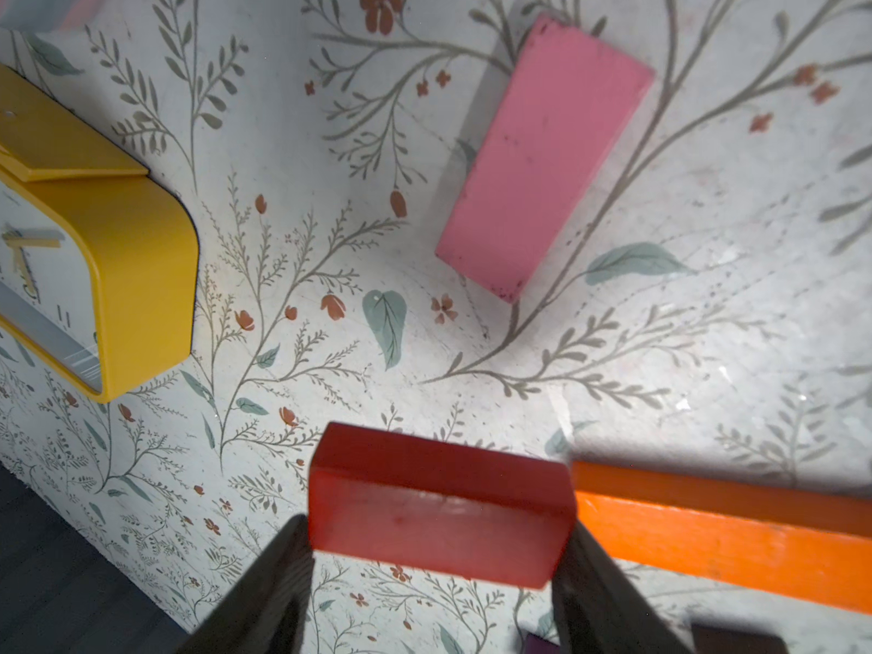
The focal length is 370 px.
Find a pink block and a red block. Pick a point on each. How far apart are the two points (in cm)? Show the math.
Pink block: pixel (544, 153), depth ≈ 8.9 cm
Red block: pixel (442, 492), depth ≈ 8.1 cm
Gap in the image plane ≈ 7.7 cm
Depth gap = 8.9 − 8.1 = 0.8 cm
Distance = √(gap in the image plane² + depth gap²) = √(7.7² + 0.8²) = 7.7 cm
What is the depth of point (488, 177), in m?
0.096
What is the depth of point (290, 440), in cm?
20.4
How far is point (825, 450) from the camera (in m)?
0.106
